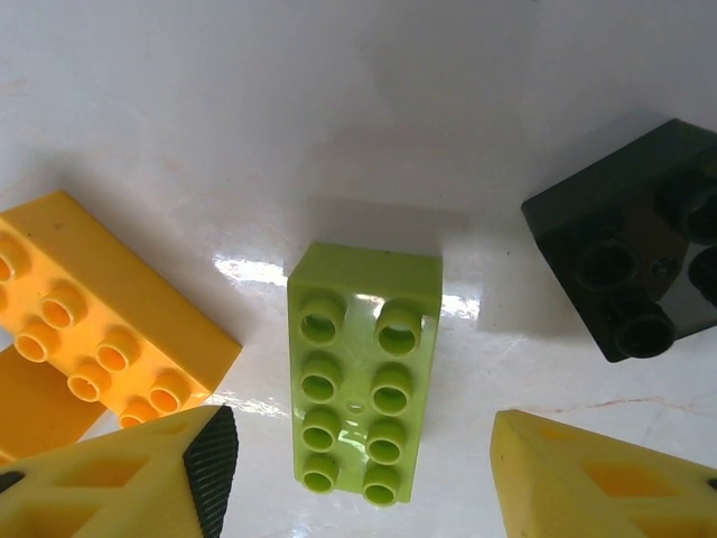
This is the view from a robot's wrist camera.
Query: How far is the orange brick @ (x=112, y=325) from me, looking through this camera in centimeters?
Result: roughly 10.5 centimetres
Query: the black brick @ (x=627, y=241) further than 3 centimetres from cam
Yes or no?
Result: yes
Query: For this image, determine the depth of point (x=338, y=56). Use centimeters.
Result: roughly 8.6 centimetres
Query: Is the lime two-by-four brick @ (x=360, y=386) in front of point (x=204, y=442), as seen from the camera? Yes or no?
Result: no
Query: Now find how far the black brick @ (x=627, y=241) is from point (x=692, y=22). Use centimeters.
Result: roughly 3.8 centimetres
